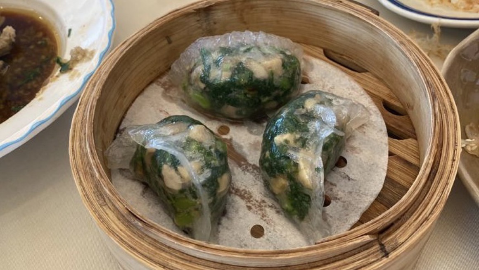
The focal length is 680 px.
Input: Can you tell how far the dumpling near (306,154) is from the camera? Roughly is fine. Don't use digits.
Output: Two hundred fifty-eight millimetres
